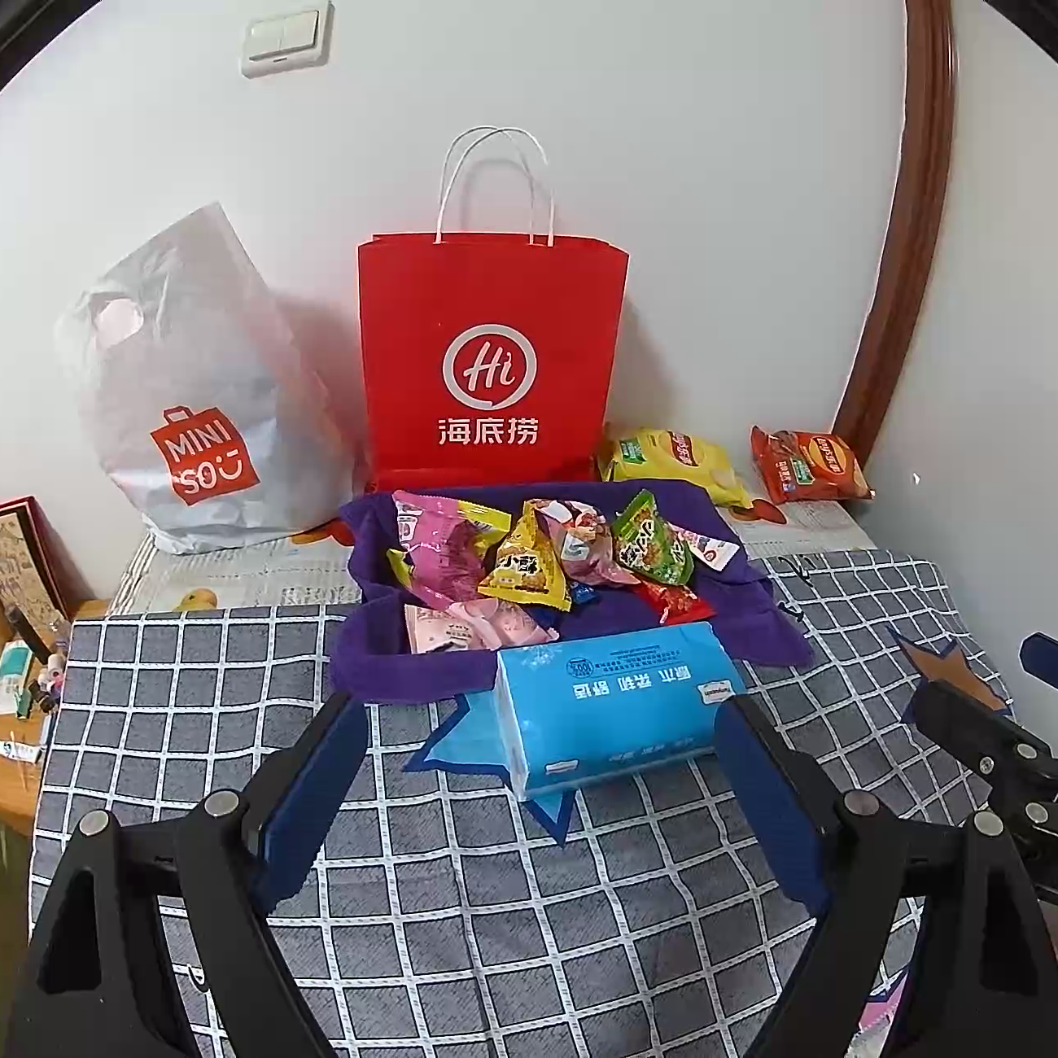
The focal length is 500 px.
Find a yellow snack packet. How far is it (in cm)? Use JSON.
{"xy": [529, 574], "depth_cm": 37.8}
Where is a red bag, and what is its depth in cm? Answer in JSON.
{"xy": [488, 336], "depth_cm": 40.2}
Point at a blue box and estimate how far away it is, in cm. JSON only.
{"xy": [588, 710], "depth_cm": 28.3}
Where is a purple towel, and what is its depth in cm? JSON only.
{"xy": [375, 666], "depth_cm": 31.9}
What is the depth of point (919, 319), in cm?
51.1
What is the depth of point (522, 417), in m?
0.46
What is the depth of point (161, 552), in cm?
42.2
